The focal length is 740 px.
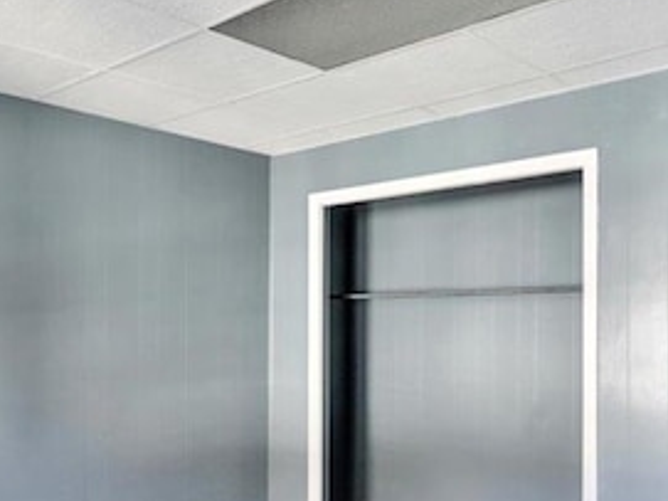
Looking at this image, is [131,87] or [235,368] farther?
[235,368]

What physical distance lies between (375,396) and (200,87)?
2.43m

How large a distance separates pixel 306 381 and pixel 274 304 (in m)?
0.55

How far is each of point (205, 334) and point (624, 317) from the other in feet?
7.46

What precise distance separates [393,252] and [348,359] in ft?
2.65

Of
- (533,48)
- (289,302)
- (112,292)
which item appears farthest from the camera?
(289,302)

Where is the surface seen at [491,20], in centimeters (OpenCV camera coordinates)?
(56, -80, 280)

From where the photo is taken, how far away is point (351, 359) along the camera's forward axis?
5.12 m

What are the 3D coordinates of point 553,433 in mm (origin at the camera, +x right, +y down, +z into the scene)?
(1217, 1031, 4115)

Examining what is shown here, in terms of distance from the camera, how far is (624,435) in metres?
3.21

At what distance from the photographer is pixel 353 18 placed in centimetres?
276

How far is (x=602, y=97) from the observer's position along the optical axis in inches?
136

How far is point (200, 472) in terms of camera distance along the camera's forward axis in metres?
4.18

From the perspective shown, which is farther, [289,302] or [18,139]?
[289,302]

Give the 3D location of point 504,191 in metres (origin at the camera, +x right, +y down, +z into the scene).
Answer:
(0.99, -0.32, 4.49)

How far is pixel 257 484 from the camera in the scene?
4.49 meters

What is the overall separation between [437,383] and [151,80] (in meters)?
2.50

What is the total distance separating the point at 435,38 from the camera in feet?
9.68

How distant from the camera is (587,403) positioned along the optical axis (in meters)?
3.34

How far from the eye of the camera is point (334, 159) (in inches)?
178

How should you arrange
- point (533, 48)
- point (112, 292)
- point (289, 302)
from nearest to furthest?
point (533, 48)
point (112, 292)
point (289, 302)

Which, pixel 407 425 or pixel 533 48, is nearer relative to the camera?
pixel 533 48

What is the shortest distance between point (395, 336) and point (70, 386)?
7.08 ft
